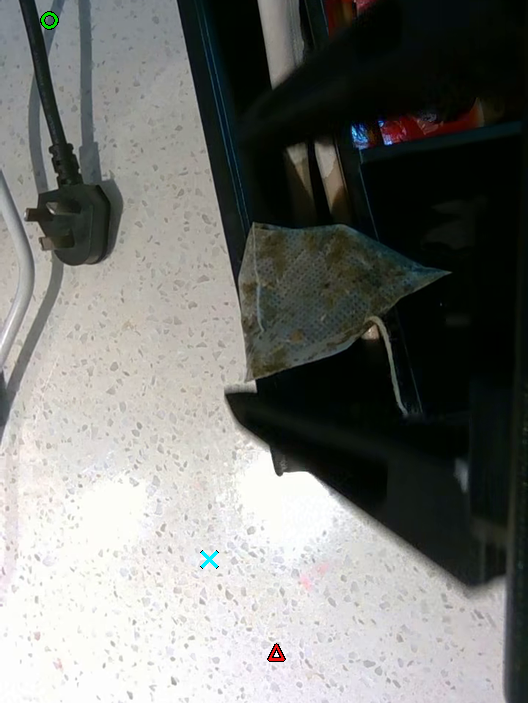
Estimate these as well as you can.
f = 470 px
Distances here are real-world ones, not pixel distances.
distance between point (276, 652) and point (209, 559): 5.1 cm
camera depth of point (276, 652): 22.9 cm
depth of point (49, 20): 24.7 cm
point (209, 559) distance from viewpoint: 23.4 cm
